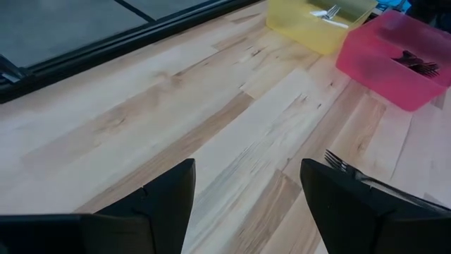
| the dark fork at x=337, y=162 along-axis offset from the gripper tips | 0.184 m |
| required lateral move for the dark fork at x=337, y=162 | Right |
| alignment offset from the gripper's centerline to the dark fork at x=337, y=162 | 0.140 m to the right / 0.095 m down |
